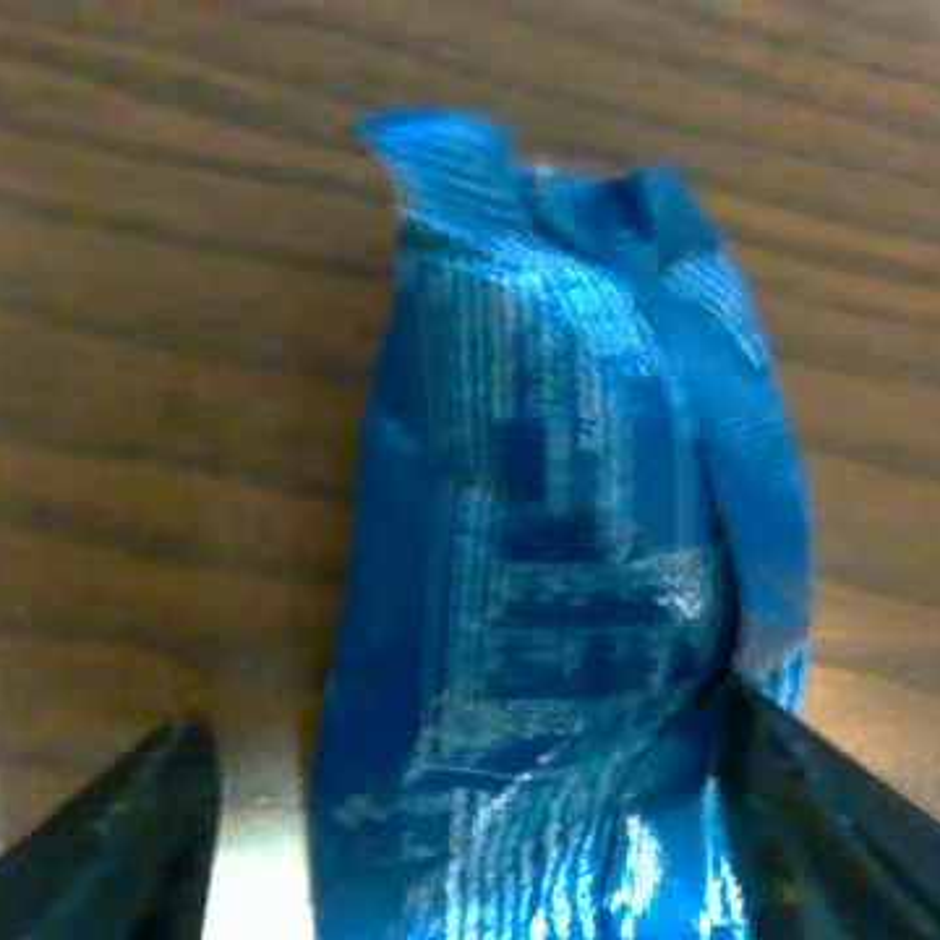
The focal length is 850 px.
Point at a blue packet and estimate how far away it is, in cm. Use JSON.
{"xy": [580, 557], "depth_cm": 8.3}
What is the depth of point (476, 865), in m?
0.085
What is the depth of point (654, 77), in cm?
10.9
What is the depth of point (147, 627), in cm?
9.8
